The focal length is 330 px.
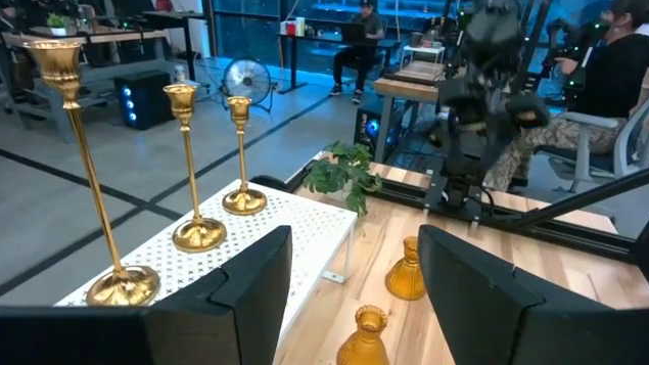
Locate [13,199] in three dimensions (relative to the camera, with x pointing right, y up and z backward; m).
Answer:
(-2.039, -0.114, -2.166)

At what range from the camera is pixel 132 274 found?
14.27 inches

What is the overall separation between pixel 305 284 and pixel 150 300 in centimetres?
17.0

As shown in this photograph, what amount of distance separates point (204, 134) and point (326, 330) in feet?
9.976

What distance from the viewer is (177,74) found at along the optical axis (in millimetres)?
3569

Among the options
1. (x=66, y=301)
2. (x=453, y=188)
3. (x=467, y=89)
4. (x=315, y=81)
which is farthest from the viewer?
(x=315, y=81)

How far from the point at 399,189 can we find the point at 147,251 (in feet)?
2.024

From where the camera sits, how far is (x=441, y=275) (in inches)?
3.45

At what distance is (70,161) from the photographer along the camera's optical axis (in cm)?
265.6

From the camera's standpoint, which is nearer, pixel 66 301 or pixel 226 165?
pixel 66 301

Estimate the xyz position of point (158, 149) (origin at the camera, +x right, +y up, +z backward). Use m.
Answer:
(-1.469, 0.290, -2.940)

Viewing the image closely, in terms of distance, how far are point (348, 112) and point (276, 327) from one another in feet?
13.320

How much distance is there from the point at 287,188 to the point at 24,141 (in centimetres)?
332.3

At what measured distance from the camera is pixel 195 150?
2922 millimetres

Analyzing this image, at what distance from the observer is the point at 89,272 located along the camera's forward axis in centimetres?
167.7

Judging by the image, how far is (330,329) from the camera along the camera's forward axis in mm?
505

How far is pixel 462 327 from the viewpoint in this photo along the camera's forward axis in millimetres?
78

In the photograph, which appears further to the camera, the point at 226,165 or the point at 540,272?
the point at 226,165

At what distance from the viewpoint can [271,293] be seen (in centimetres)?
8.2

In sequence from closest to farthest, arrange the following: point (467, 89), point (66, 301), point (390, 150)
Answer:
point (66, 301)
point (467, 89)
point (390, 150)

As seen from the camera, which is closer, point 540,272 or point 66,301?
point 66,301

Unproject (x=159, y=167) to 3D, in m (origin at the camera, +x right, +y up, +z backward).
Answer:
(-1.323, 0.123, -2.664)

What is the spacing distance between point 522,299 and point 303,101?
446.7 centimetres
